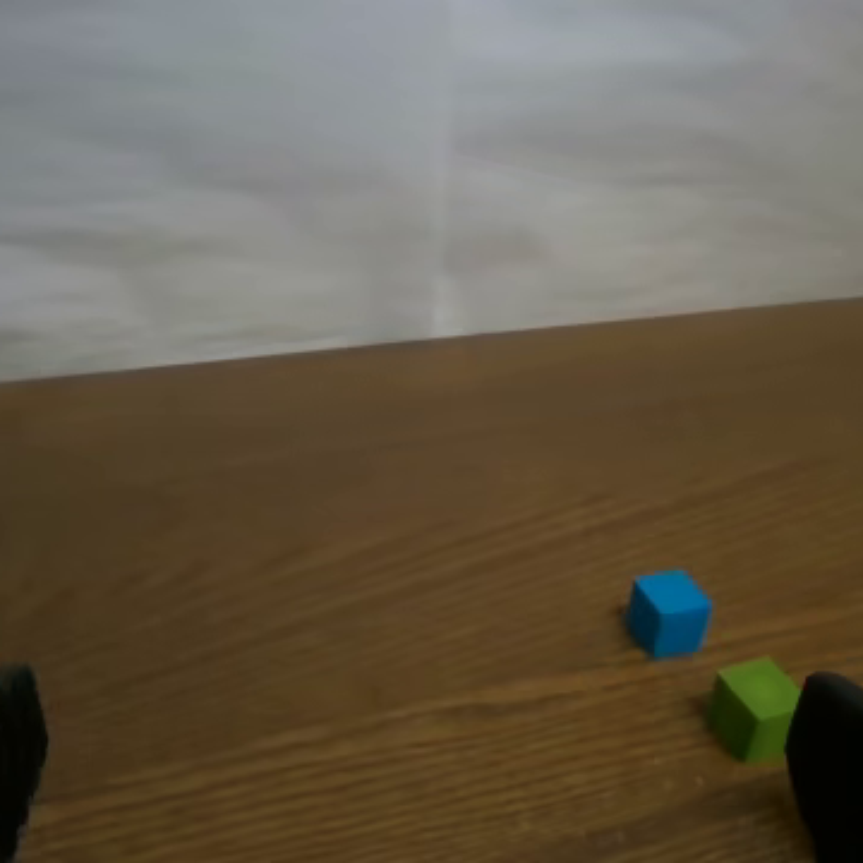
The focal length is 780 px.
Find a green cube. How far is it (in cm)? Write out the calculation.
Location: (751, 708)
Edges: (738, 759), (765, 657)
Apparent size = √((765 − 738)² + (759 − 657)²) = 106 px
True size ≈ 4.2 cm
Depth = focal length × true size ÷ apparent size = 780 × 4.2 ÷ 106 = 30.9 cm
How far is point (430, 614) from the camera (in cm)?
37.9
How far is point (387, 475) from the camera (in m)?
0.489
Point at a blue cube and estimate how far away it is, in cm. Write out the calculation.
Location: (667, 610)
Edges: (626, 620), (711, 607)
Apparent size = √((711 − 626)² + (620 − 607)²) = 86 px
True size ≈ 3.9 cm
Depth = focal length × true size ÷ apparent size = 780 × 3.9 ÷ 86 = 35.4 cm
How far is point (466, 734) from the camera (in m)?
0.316
